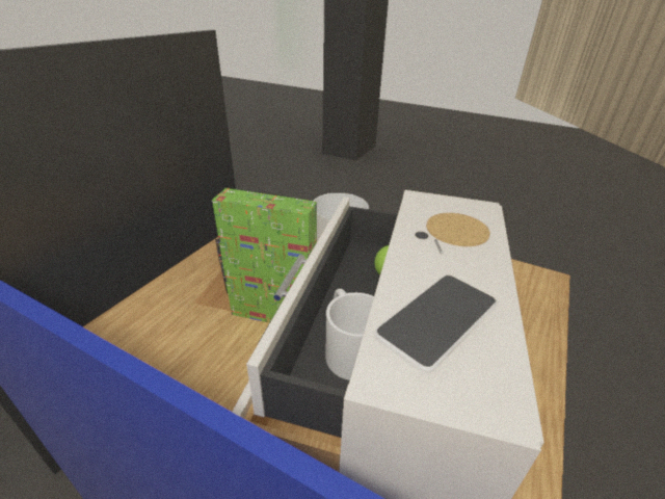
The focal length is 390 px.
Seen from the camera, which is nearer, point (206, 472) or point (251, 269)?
point (206, 472)

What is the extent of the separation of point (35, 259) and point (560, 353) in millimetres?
1225

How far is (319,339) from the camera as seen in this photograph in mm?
529

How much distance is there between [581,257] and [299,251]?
207.6 centimetres

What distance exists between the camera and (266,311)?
2.796ft

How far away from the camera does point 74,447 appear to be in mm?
688

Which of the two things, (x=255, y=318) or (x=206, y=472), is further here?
(x=255, y=318)

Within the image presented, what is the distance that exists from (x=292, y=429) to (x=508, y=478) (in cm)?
29.2

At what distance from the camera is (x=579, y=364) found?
5.107 ft

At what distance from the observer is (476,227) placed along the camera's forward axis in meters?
0.579

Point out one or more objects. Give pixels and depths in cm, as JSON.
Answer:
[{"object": "box", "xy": [261, 246], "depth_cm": 75.5}, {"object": "phone", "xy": [435, 322], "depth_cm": 40.4}, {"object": "coaster", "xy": [457, 229], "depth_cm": 57.2}]

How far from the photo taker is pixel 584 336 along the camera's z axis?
1685 millimetres

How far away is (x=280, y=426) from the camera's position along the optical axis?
0.535m

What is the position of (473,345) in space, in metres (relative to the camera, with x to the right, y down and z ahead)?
(0.142, 0.097, 0.390)

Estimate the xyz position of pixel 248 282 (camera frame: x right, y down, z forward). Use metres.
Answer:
(-0.177, 0.069, 0.817)

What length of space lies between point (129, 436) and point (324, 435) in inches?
9.60

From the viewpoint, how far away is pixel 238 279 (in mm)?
820

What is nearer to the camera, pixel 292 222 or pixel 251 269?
pixel 292 222
